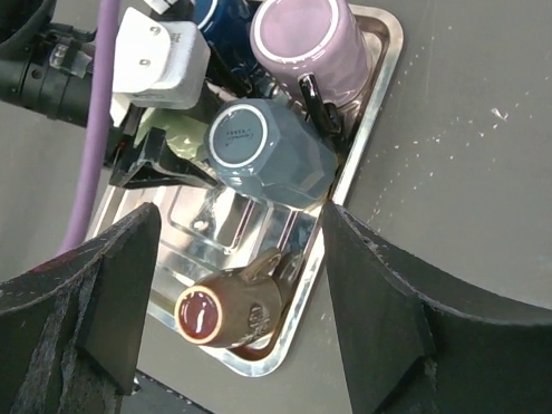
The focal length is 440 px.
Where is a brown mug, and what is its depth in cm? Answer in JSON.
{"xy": [233, 306], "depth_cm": 32.5}
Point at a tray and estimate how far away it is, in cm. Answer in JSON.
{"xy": [215, 230], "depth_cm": 43.3}
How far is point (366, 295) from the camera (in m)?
0.10
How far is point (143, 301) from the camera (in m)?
0.13
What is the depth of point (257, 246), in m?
0.41
